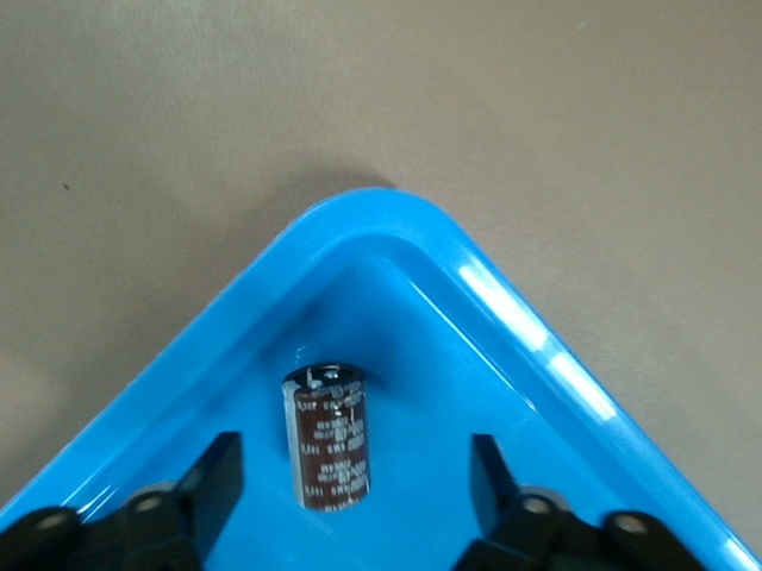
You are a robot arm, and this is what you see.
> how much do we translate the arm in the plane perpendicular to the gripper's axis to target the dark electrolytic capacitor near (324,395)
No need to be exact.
left 1 centimeter / up 3 centimeters
